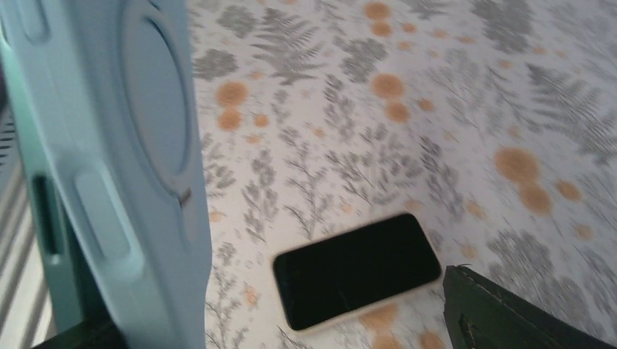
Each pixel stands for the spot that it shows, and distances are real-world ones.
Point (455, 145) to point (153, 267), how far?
roughly 35.4 centimetres
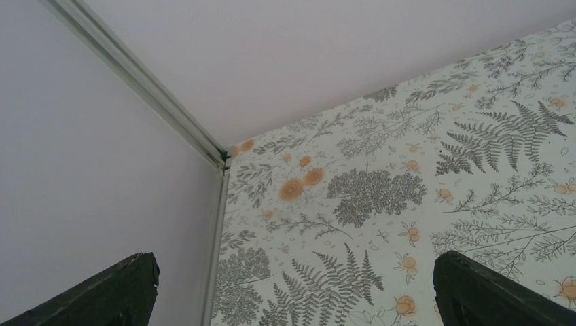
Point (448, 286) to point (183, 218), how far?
roughly 44.2 centimetres
